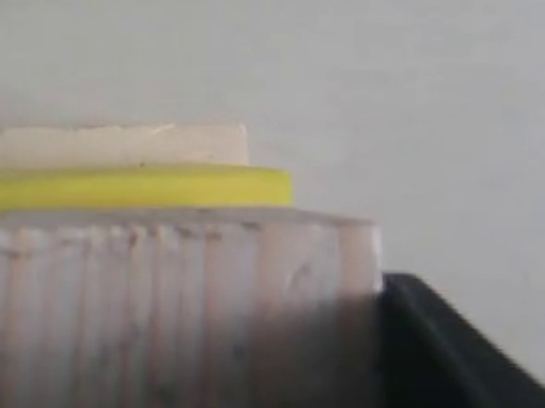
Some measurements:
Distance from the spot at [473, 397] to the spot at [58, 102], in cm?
22.8 cm
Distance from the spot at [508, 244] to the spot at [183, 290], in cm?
25.1 cm
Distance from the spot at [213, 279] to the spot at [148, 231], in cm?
1.0 cm
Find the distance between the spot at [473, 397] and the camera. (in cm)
9.2 cm
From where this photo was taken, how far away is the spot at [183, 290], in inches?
4.3 in
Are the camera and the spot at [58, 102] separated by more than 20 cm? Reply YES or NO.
YES
